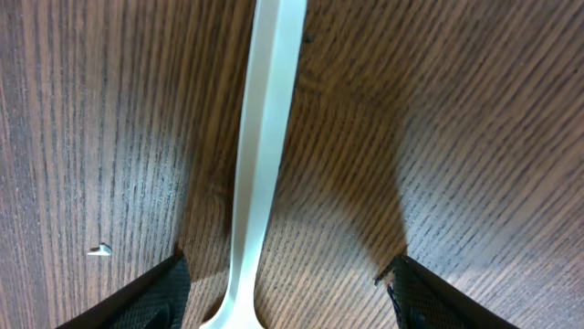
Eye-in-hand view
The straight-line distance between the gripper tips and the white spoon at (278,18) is 73 millimeters.
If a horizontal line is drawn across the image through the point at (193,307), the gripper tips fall above it.
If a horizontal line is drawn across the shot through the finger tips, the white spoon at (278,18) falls above it.
